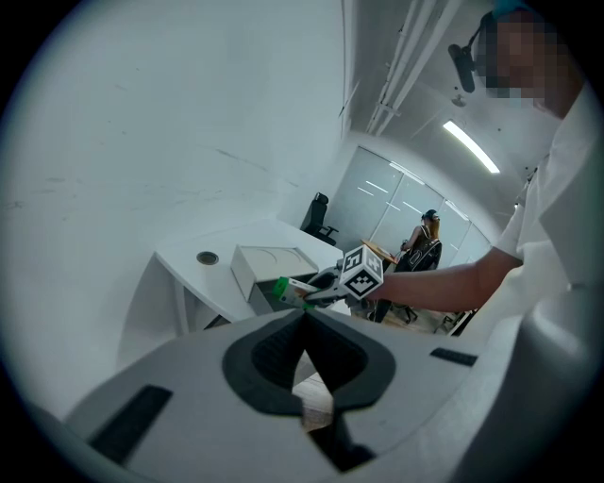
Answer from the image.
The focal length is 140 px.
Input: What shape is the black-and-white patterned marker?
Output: It is a cube.
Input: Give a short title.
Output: Gripper's view of an office desk
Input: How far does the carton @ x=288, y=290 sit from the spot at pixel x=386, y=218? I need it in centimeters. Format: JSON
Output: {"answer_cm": 288}
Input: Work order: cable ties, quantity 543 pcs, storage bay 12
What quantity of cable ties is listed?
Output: The work order lists 543 pcs of cable ties.
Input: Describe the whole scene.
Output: A wide fisheye view shows a white-walled office with a white desk and an open box on it. A person in a white top reaches in from the right with a tool that has a patterned cube on it and holds a green and white item. Another person sits in the background near glass panels.
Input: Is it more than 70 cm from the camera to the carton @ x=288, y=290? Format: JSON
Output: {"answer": false}
